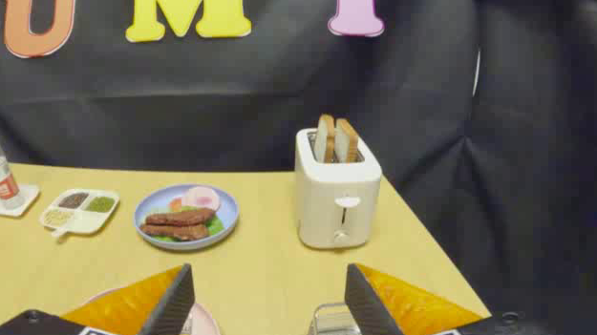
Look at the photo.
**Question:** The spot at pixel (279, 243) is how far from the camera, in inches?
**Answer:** Maybe 20.1 in.

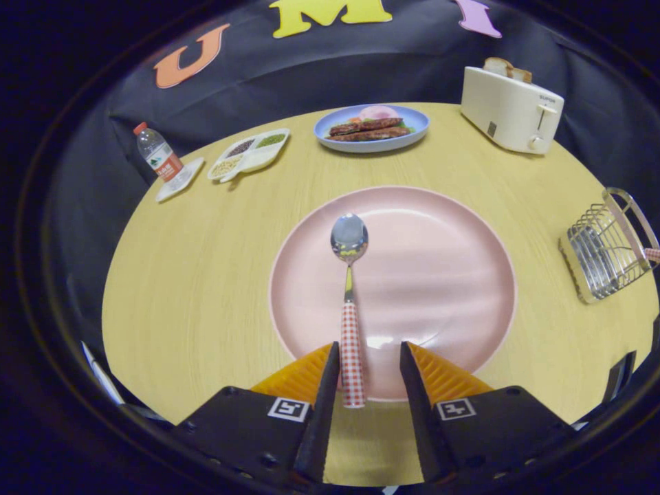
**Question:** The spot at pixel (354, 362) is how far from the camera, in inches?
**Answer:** Maybe 4.9 in.

